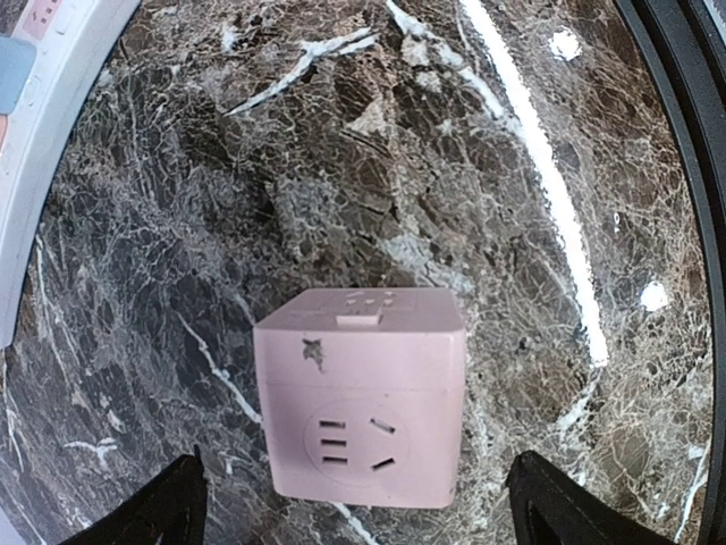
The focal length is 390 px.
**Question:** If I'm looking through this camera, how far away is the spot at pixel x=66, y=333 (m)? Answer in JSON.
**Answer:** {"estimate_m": 0.196}

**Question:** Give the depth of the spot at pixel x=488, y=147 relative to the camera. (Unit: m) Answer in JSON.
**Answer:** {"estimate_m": 0.139}

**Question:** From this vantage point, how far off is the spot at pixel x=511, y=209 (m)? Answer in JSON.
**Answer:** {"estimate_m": 0.141}

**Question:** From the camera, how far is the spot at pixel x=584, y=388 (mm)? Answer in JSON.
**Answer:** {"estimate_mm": 146}

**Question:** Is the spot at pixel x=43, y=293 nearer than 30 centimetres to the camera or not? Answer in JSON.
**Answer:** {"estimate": true}

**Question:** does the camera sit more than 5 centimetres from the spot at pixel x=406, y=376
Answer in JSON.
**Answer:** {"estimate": true}

